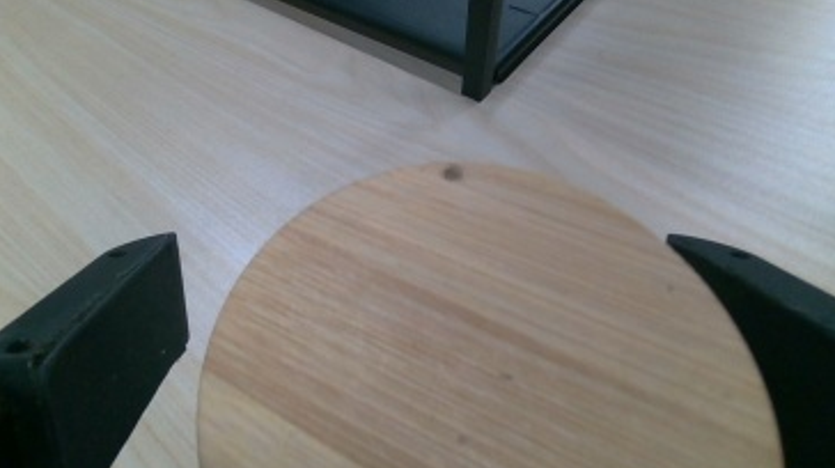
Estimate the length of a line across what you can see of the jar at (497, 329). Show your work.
Actual size ≈ 6.3 cm
Edges: (216, 329), (735, 329)
Apparent size = 735 - 216 = 519 px
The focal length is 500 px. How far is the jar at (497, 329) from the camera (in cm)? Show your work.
Distance = focal length × actual size / apparent size = 500 × 6.3 / 519 = 6.1 cm
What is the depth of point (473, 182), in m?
0.080
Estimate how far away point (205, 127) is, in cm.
22.0
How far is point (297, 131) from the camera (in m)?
0.215
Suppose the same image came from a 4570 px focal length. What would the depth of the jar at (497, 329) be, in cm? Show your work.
Distance = focal length × actual size / apparent size = 4570 × 6.3 / 519 = 55.5 cm
